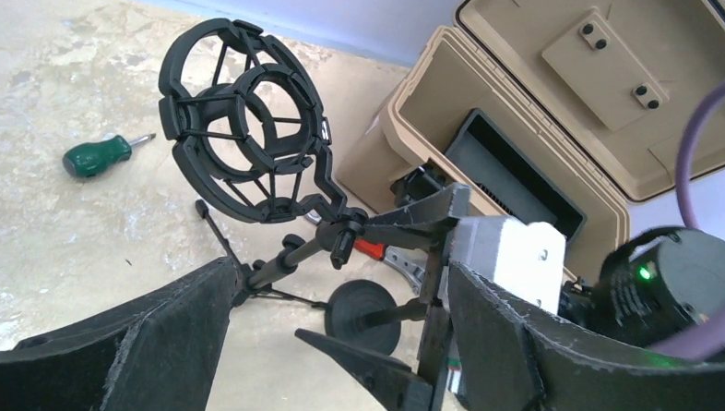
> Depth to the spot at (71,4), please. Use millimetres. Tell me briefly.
Estimated at 463 millimeters.
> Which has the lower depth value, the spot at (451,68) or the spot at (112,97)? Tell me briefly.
I'd say the spot at (112,97).
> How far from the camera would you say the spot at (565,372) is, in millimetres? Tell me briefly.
Maybe 65 millimeters.
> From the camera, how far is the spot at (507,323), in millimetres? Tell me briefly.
Close to 89 millimeters.
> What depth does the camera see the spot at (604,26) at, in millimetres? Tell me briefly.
It's 517 millimeters away.
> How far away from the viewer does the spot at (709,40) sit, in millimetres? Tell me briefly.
Maybe 489 millimeters.
